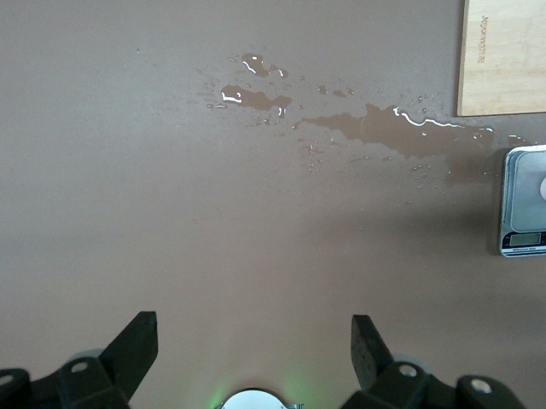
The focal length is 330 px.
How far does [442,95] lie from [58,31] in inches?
26.13

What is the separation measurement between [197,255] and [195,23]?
1.354 feet

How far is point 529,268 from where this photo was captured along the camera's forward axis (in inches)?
25.21

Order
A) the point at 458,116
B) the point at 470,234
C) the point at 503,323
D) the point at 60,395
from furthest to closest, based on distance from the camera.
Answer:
the point at 503,323
the point at 470,234
the point at 458,116
the point at 60,395

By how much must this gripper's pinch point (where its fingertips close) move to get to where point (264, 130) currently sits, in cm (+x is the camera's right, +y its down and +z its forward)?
(-1.0, -20.0, 42.3)

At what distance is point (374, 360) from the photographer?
11.5 centimetres

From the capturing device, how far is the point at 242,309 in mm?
670

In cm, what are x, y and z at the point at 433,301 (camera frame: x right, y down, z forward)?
(31.7, 18.7, 65.9)

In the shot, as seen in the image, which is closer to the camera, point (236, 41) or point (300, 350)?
point (236, 41)

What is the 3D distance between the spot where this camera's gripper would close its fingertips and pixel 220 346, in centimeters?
58.3

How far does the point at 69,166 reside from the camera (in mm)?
607

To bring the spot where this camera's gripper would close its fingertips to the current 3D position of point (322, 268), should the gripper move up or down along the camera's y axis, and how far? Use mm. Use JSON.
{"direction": "down", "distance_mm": 57}

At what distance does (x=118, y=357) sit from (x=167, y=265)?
561 mm

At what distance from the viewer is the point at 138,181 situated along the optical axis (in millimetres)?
612

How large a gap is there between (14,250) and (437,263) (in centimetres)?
83.0

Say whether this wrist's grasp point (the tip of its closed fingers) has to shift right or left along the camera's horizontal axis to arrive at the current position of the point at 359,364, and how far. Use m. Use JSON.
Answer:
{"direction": "right", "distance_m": 0.045}

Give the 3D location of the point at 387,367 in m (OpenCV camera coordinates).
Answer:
(0.038, 0.054, 0.111)

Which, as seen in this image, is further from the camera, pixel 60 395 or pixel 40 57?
pixel 40 57

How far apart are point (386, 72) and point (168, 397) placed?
31.21 inches

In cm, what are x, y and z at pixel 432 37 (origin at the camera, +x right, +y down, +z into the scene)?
(26.1, -28.5, 54.8)

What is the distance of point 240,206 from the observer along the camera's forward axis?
621 mm

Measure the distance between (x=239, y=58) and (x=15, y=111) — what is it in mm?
411

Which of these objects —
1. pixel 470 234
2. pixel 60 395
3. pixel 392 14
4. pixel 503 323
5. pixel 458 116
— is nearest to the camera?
pixel 60 395

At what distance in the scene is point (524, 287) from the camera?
650mm

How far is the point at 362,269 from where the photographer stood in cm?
64.6

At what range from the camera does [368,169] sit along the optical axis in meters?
0.601
